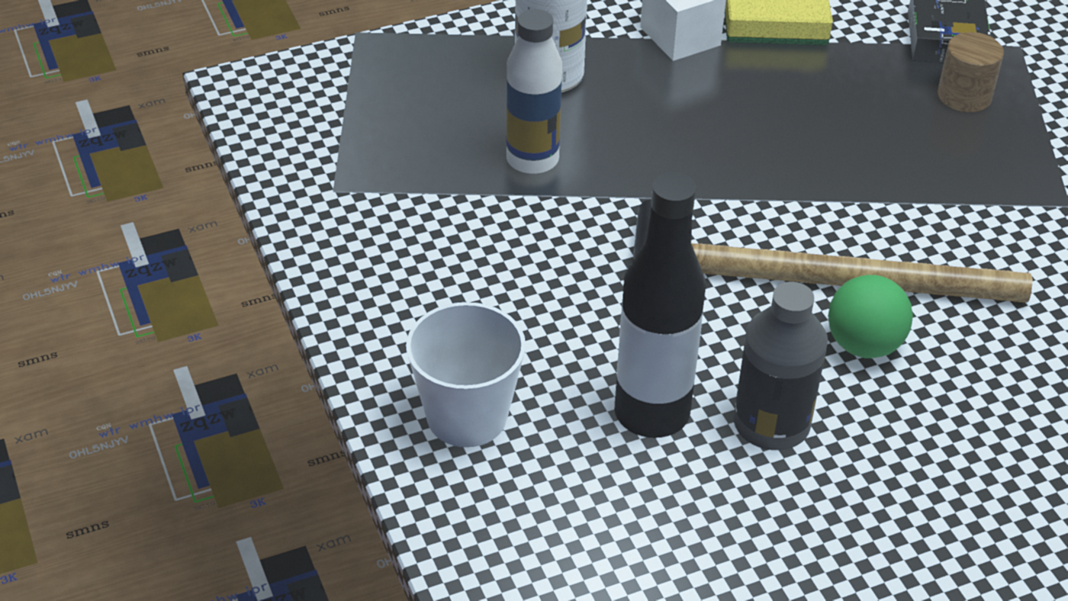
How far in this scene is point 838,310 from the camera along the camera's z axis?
1.369 meters

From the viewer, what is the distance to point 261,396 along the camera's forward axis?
2269 mm

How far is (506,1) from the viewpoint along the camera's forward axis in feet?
5.713

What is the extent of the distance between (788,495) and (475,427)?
0.787ft

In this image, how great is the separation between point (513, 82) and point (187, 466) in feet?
2.963

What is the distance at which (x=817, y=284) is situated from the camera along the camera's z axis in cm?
145.9

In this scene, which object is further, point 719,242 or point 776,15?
point 776,15

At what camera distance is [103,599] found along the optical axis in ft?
6.691

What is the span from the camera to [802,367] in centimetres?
126.4

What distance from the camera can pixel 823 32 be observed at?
1684 mm

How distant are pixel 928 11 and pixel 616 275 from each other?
18.51 inches

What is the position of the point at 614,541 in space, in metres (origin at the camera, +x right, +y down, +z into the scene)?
(0.059, 0.176, 1.264)

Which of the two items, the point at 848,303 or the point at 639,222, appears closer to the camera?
the point at 848,303

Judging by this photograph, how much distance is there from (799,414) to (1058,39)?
62.2cm

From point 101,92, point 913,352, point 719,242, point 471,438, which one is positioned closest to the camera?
point 471,438

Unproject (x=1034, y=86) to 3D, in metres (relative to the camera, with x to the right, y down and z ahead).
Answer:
(0.478, -0.205, 1.657)

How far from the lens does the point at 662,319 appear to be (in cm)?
124.3
